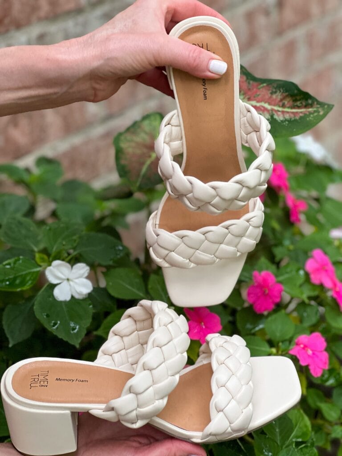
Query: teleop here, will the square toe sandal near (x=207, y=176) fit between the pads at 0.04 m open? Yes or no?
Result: No.
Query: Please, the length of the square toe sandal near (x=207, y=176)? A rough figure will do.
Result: 0.24 m or so.
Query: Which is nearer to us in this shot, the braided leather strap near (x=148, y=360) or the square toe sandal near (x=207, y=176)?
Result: The braided leather strap sits closer.
